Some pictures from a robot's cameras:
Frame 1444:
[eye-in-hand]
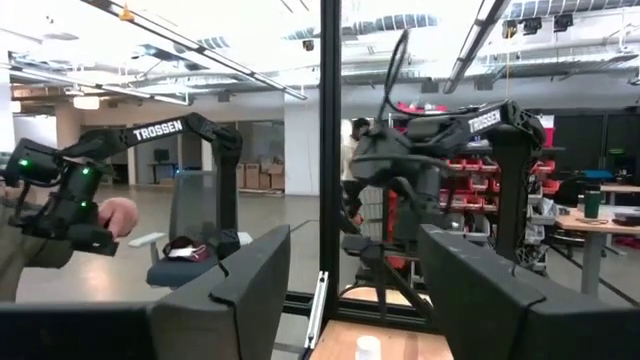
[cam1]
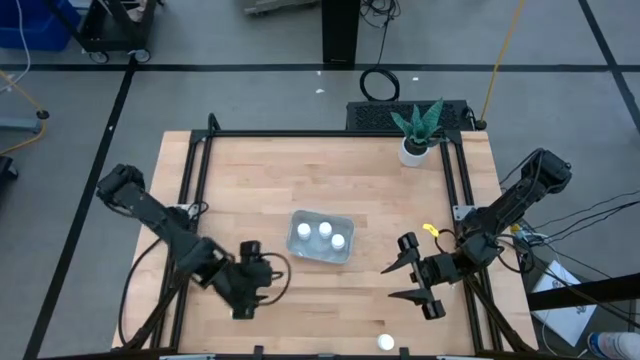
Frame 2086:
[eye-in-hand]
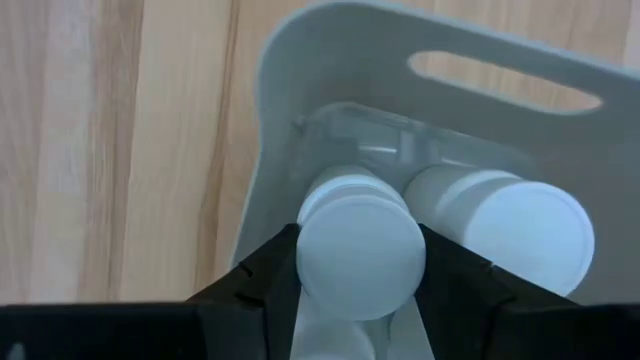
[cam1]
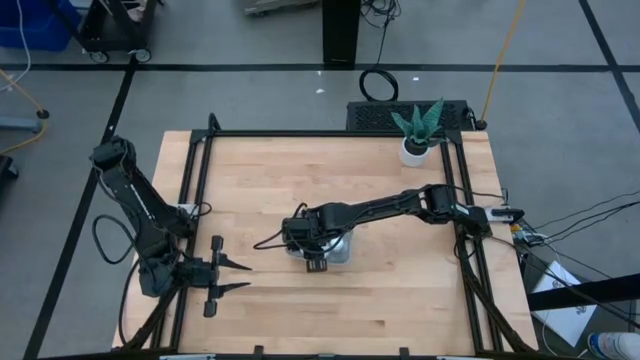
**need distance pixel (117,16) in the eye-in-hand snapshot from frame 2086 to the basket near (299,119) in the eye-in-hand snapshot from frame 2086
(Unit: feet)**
0.3 feet

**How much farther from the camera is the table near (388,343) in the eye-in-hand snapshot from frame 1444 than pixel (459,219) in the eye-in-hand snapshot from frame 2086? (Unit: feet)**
1.7 feet

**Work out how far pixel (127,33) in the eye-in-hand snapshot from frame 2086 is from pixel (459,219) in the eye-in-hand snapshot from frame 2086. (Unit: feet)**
0.5 feet

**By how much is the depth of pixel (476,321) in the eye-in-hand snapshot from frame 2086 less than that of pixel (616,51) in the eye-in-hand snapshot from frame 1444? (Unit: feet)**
12.7 feet

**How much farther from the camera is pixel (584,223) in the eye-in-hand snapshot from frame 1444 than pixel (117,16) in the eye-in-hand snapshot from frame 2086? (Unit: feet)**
5.8 feet

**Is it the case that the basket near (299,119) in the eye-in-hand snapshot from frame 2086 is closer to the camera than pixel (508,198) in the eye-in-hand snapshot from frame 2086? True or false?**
false

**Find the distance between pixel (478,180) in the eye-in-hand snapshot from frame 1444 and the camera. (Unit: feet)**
7.0 feet

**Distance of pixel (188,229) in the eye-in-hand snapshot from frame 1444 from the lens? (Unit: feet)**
7.4 feet

